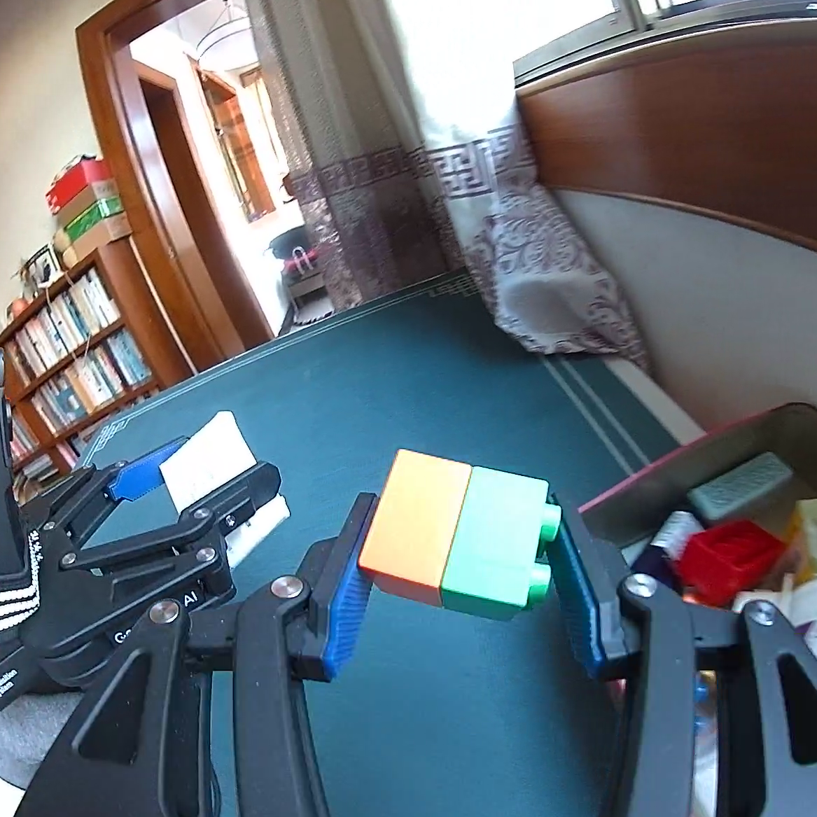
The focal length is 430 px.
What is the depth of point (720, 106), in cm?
15.9
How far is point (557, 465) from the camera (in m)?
0.29
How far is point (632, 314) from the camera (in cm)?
36.8
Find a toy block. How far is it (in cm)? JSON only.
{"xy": [406, 549], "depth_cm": 8.9}
